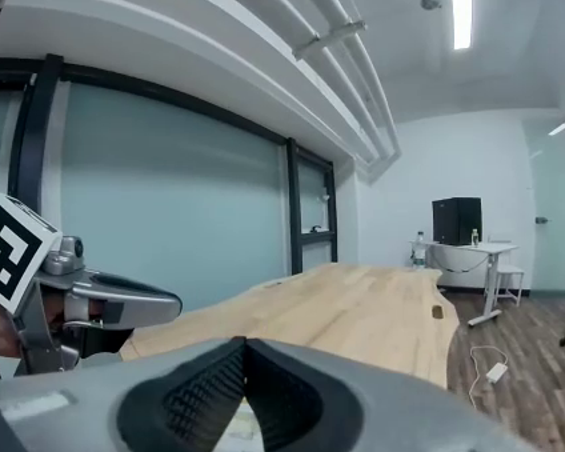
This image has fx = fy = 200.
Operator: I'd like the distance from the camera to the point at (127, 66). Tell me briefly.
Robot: The depth is 2.0 ft.
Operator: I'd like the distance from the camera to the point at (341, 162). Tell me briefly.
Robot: The depth is 8.4 ft.
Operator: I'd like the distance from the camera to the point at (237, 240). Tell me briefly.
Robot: The depth is 4.4 ft.
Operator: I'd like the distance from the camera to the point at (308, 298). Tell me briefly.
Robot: The depth is 2.5 ft.
